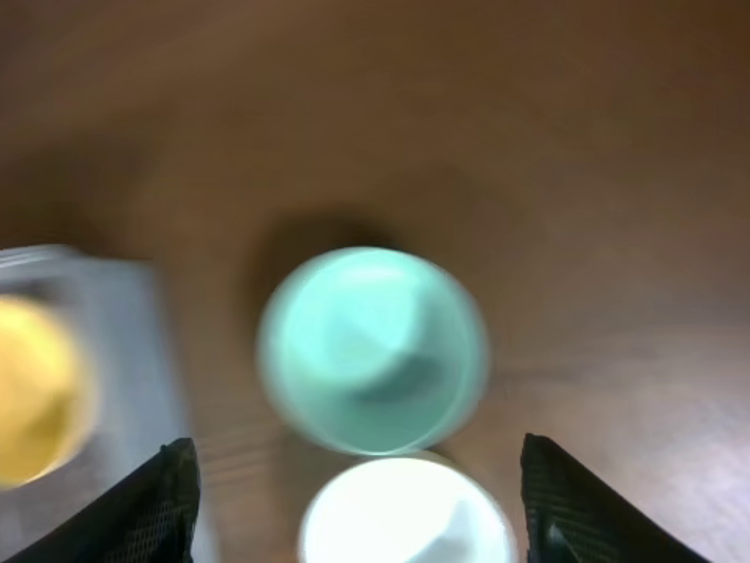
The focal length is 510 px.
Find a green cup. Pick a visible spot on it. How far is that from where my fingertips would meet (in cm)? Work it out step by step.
Where the fingertips would meet: pixel (347, 465), depth ≈ 9.5 cm
Green cup: pixel (372, 330), depth ≈ 33.6 cm
Forward = object depth − fingertip depth = 33.6 − 9.5 = 24.1 cm
Right of the fingertips ≈ 1.6 cm
Down from the fingertips ≈ -0.1 cm
Straight-line distance = √(forward² + right² + down²) = √(24.1² + 1.6² + (-0.1)²) = 24.2 cm
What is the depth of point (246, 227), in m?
0.346
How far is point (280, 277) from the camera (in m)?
0.344
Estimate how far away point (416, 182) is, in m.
0.327
